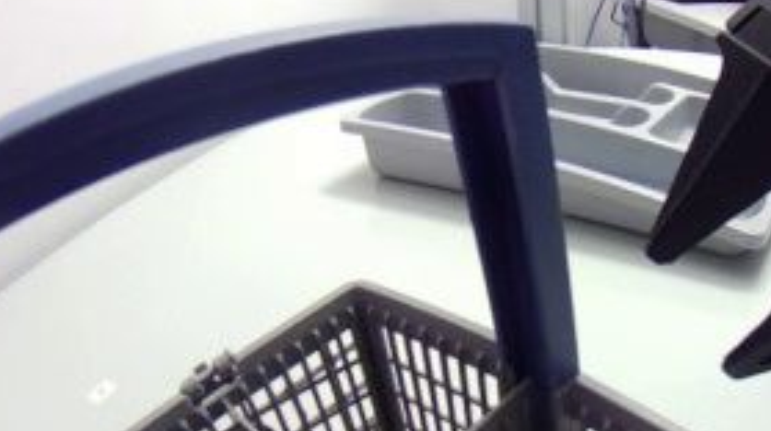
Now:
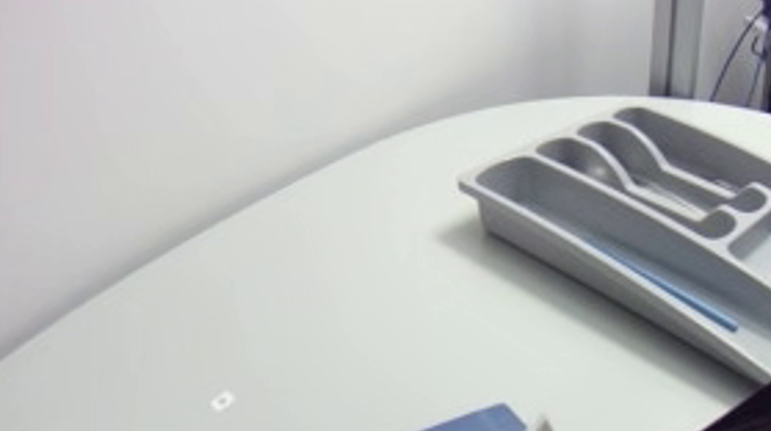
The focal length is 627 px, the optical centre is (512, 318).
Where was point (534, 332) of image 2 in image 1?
[457, 249]
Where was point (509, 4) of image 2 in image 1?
out of view
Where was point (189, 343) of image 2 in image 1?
[65, 342]
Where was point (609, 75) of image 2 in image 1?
hidden
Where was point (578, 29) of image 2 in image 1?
[439, 5]
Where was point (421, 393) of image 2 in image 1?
hidden
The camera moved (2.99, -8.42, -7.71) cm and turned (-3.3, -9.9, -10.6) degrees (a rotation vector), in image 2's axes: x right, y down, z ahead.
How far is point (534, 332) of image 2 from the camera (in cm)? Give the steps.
Same point in image 1: (457, 249)
Lens distortion: small
Without the rotation = (457, 249) rotated by (3.3, 9.9, 10.6) degrees = (582, 213)
Parallax in y = 213 - 332 = -119 px
Pixels from centre = 213 - 318 = -105 px
Depth = (focal length · move down - pixels from centre · move ahead) / parallax = (627 · (-8.42) - (-105) · (-7.71)) / (-119) = (-5279.34 - 809.55) / (-119) = -6088.89 / (-119) = 51.2 cm
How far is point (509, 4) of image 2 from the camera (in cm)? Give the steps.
Same point in image 1: out of view, so can't triangulate
Depth by eye ≈ 88.9 cm
